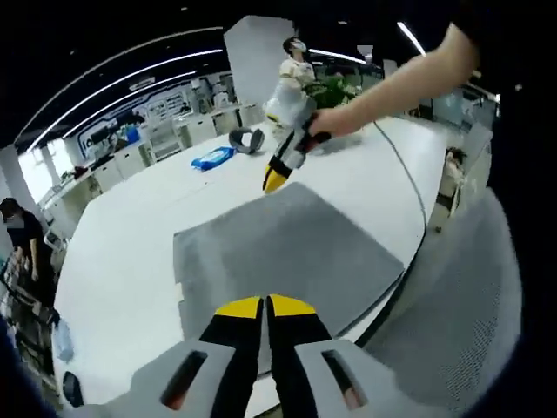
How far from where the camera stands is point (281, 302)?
95 millimetres

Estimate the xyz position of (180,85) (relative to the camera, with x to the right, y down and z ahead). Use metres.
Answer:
(-2.870, -3.938, 4.230)

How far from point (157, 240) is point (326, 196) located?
1.454ft

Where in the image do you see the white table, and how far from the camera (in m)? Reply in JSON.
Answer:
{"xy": [130, 261], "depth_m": 0.340}

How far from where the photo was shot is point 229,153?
2.455 ft

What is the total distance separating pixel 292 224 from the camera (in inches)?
15.28

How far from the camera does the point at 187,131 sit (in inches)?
93.43

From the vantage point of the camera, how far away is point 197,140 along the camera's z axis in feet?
8.24

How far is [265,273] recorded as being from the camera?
0.990 ft

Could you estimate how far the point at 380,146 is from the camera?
0.70 metres

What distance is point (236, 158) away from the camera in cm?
73.2

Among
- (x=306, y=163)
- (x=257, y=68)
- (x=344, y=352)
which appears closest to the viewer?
(x=344, y=352)

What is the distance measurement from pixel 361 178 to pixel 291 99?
360 millimetres

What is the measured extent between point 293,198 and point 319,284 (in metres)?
0.24

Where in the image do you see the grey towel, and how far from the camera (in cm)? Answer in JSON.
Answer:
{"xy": [287, 248], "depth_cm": 33.8}

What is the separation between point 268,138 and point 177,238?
2.315 ft

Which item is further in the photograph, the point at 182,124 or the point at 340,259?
the point at 182,124

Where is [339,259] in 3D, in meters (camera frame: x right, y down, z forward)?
(0.119, 0.083, 0.304)

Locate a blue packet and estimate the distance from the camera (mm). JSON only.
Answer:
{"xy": [211, 158], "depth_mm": 714}
